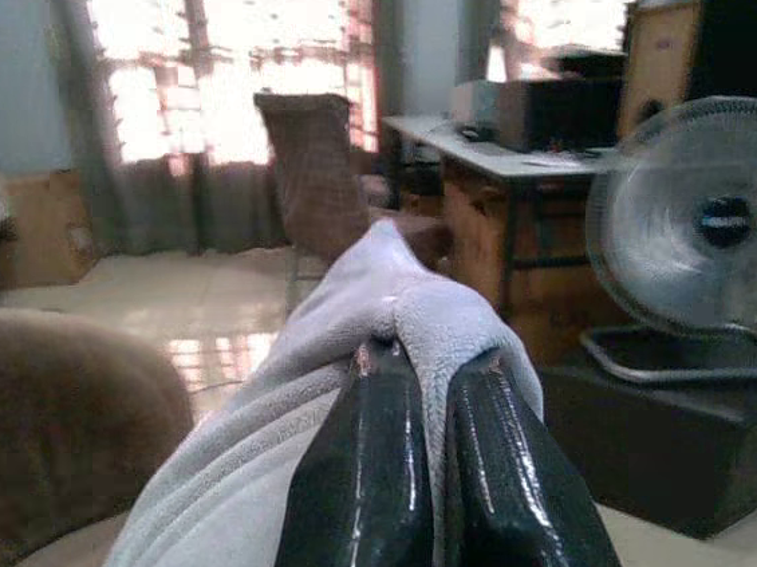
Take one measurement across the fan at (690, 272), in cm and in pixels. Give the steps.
Physical size: about 49.2 cm
Edges: (690, 102), (690, 380)
Apparent size = 380 - 102 = 278 px
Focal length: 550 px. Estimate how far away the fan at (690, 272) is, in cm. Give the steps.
Distance from the camera = focal length * physical size / apparent size = 550 * 49.2 / 278 = 97.3 cm
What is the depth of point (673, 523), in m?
1.02
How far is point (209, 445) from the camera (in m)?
0.12
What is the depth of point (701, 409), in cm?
92.7
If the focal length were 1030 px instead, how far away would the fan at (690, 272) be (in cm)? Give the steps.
Distance from the camera = focal length * physical size / apparent size = 1030 * 49.2 / 278 = 182.3 cm
